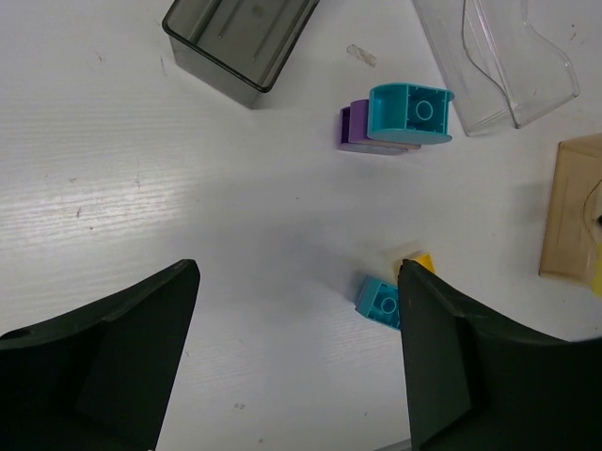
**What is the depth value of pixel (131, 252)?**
Maybe 11.6 in.

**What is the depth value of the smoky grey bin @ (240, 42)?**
Maybe 12.1 in.

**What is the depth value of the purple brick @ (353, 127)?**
Maybe 11.3 in.

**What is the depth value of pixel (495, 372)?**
Maybe 2.8 in.

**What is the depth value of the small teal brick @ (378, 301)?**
Maybe 11.6 in.

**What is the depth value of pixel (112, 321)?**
Maybe 3.3 in.

